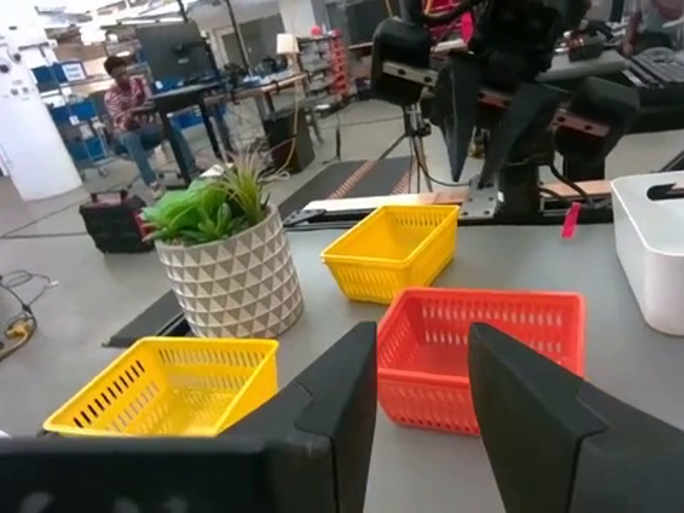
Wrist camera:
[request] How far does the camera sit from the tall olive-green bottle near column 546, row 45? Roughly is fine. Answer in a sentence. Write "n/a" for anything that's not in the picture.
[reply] n/a
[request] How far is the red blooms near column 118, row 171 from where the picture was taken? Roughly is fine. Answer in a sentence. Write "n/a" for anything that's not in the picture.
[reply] n/a
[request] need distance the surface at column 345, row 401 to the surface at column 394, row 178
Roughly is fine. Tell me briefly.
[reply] Around 130 inches.
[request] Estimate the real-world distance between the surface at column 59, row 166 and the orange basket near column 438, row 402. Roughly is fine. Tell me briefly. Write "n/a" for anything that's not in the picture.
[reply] approx 208 inches
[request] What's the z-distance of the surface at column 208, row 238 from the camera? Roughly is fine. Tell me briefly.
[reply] 19 inches from the camera.
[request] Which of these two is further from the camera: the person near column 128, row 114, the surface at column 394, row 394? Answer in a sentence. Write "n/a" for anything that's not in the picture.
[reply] The more distant is the person near column 128, row 114.
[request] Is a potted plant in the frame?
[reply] Yes.
